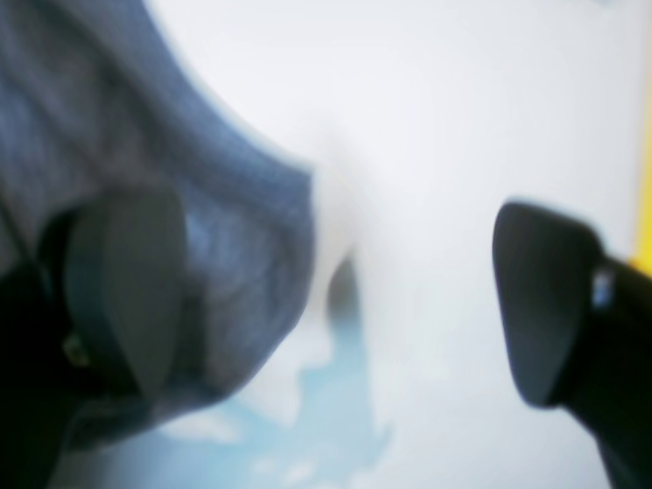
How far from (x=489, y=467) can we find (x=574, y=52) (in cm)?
21.6

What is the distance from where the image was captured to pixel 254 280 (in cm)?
18.1

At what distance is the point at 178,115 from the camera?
0.162 m

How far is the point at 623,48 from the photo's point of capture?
0.245 m

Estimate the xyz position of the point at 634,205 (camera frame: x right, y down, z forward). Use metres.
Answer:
(0.169, -0.021, 0.260)

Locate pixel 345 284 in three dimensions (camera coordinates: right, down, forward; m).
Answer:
(0.008, 0.017, 0.202)

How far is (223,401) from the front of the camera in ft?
0.613

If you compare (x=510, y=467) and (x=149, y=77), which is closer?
(x=149, y=77)

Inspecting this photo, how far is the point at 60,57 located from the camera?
0.149 metres

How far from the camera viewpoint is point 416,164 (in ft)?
0.667

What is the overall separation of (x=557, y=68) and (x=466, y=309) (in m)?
0.121

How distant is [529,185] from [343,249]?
9.9cm

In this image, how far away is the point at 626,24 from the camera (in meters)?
0.244

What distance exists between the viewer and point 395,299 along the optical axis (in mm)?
213

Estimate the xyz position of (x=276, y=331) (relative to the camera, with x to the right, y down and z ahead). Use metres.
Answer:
(-0.019, 0.035, 0.190)

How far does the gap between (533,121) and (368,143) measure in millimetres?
88

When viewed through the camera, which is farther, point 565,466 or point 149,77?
point 565,466

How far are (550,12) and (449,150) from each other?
8.3 cm

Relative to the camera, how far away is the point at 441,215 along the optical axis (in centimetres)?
21.3

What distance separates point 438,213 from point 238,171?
0.090 meters
